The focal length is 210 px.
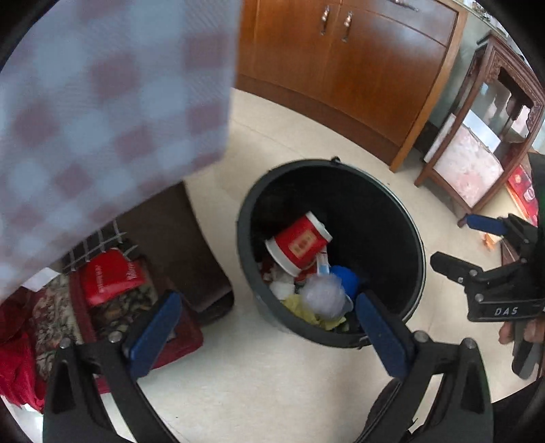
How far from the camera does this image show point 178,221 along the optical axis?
0.576 ft

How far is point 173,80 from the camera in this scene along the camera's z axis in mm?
49

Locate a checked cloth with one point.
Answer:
[102, 102]

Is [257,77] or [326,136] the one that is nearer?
[326,136]

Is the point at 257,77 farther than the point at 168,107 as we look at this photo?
Yes

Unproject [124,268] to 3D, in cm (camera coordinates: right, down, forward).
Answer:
(-23.5, 5.9, 28.4)

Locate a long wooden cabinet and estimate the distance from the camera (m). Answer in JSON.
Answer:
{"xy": [358, 68], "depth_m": 0.507}

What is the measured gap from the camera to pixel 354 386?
1.044 ft

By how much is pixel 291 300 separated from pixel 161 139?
0.269 meters

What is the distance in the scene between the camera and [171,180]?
9.3 cm

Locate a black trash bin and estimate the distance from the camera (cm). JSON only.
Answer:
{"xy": [243, 225], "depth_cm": 21.0}

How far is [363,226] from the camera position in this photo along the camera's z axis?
0.323 metres

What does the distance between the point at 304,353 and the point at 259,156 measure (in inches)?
22.04

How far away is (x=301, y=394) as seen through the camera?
1.017 ft

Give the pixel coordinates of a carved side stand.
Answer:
(477, 142)

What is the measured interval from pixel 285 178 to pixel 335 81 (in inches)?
25.33

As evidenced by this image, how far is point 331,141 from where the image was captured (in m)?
0.733

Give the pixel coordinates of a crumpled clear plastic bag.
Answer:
[322, 293]

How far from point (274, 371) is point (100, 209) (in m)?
0.390

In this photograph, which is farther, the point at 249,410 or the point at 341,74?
the point at 341,74

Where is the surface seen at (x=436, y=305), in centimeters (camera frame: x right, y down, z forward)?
(48.7, 20.9, 41.9)

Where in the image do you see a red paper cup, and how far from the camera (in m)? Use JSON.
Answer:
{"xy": [298, 243], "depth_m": 0.284}

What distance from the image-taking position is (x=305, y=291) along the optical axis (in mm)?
271
